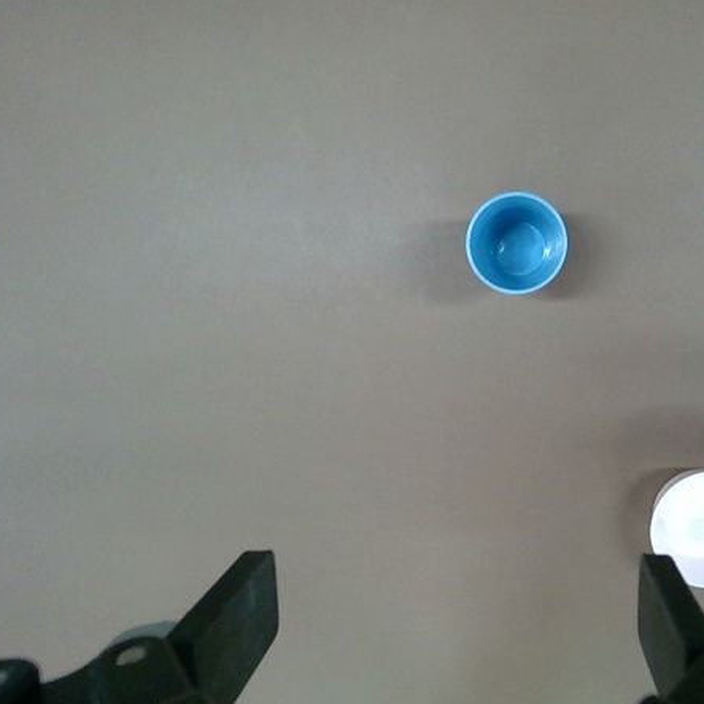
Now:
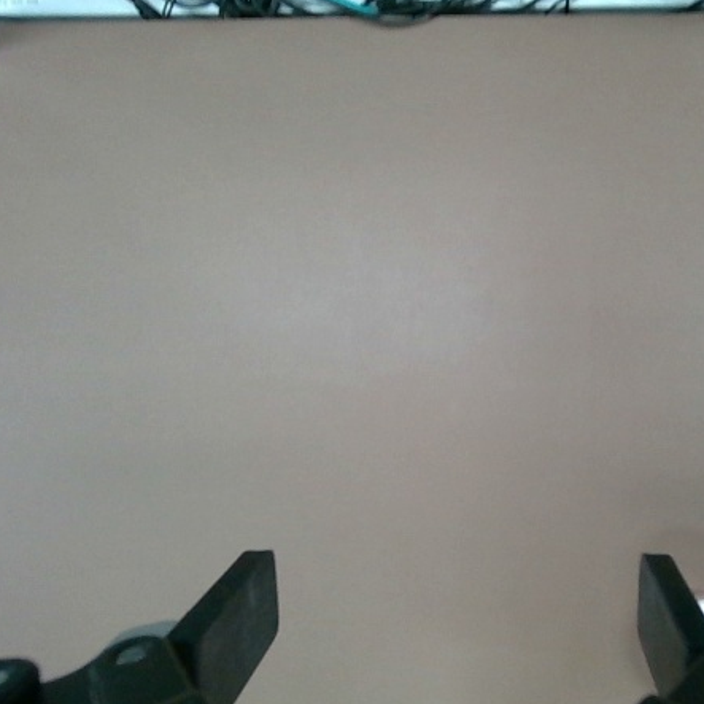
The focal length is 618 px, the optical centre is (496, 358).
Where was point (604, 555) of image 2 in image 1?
[589, 439]
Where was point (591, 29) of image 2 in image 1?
out of view
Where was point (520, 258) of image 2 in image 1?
[481, 129]
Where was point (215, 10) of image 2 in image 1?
out of view
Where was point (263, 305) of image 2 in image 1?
[201, 202]
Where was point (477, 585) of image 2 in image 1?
[461, 481]
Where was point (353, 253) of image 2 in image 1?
[297, 136]
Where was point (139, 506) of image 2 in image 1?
[90, 432]
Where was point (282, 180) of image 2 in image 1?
[206, 56]
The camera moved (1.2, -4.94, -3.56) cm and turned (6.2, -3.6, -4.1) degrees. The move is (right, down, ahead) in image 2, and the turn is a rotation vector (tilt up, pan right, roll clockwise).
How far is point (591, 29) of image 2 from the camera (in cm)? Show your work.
Same point in image 1: out of view, so can't triangulate
Estimated depth ~ 63.5 cm
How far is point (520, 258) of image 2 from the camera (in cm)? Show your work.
Same point in image 1: (481, 129)
Lens distortion: small
Without the rotation = (481, 129) rotated by (-6.2, 3.6, 4.1) degrees = (533, 203)
Disparity in y = 203 - 258 = -55 px
Pixels from centre = 203 - 358 = -155 px
Depth = (focal length * move down - pixels from centre * move ahead) / disparity = (618 * (-4.94) - (-155) * (-3.56)) / (-55) = (-3052.92 - 551.8) / (-55) = -3604.72 / (-55) = 65.5 cm
